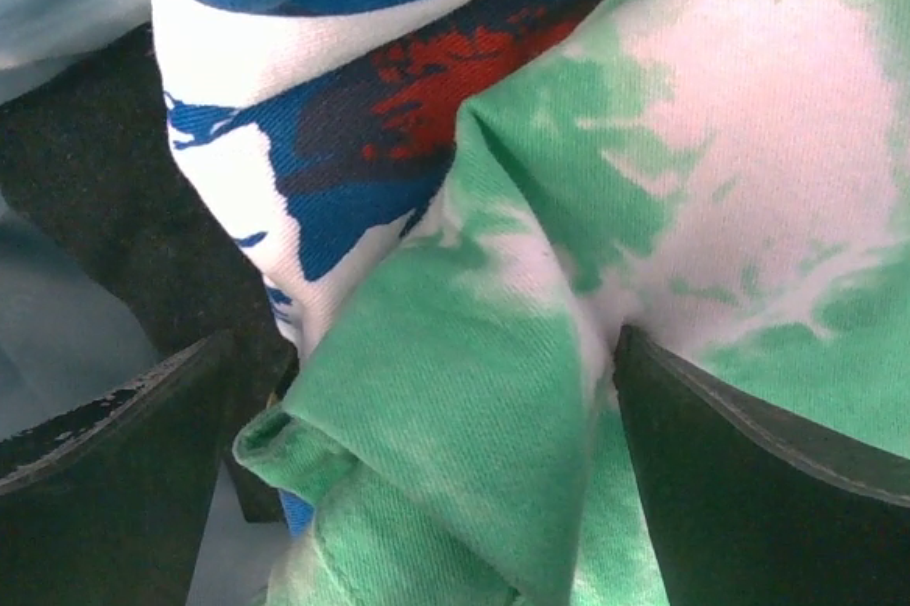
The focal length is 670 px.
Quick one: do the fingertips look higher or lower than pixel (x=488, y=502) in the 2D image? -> Higher.
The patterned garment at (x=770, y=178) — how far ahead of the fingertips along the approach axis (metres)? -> 0.010 metres.
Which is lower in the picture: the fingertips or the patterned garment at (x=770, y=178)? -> The fingertips.
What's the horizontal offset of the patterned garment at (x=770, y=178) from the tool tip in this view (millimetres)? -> Right: 64 millimetres.
